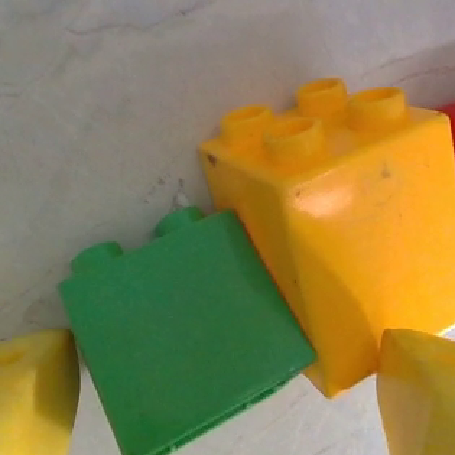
Say the yellow brick near (347, 231) is blown leftward. Does it drift toward the edge or the middle of the image?
The middle.
Is a small rightward camera yaw a good way to centre the yellow brick near (347, 231)?
Yes.
